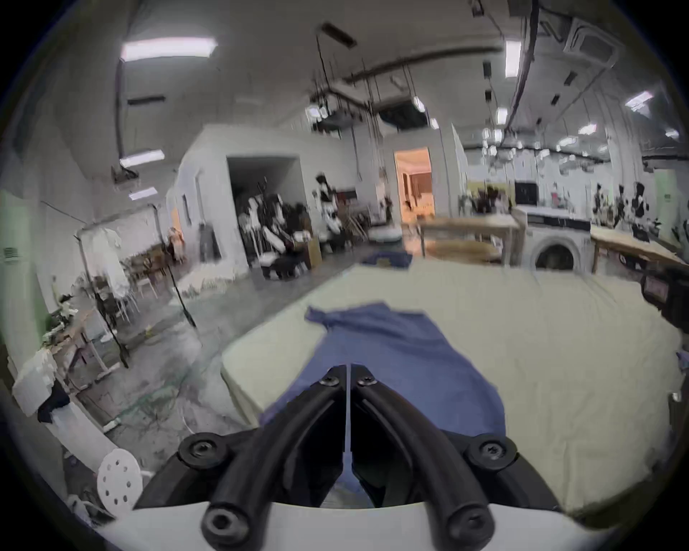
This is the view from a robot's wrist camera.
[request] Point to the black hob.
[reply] I can't see the black hob here.
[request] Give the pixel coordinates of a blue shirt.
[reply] (390, 372)
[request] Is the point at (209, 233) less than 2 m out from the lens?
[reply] No
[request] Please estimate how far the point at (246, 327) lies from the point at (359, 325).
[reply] Approximately 1.57 m
